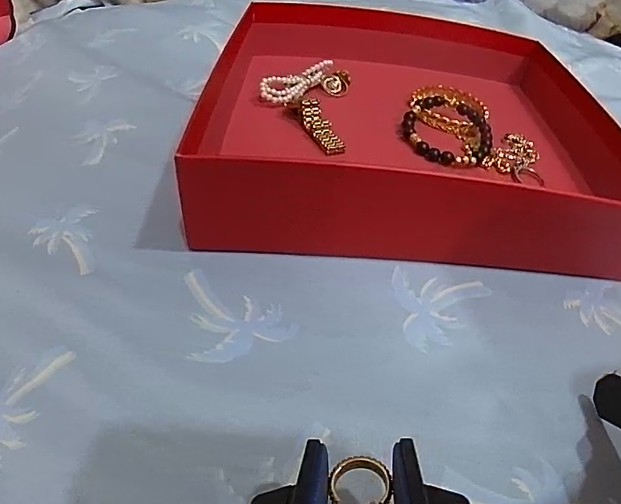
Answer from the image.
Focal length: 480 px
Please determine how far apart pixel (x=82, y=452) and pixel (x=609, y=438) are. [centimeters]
19.5 centimeters

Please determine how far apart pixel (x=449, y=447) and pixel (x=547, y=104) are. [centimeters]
29.9 centimeters

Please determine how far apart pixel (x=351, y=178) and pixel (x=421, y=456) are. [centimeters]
10.4 centimeters

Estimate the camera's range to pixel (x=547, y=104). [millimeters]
336 millimeters

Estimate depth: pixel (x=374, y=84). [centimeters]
34.5 centimeters

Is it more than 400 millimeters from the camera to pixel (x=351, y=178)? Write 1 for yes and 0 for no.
0

